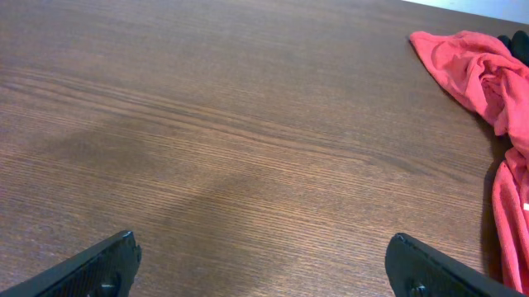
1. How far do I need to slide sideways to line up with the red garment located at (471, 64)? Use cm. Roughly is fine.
right: 26
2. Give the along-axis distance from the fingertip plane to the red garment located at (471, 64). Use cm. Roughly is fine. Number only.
28
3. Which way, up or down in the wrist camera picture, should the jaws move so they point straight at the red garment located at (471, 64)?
up
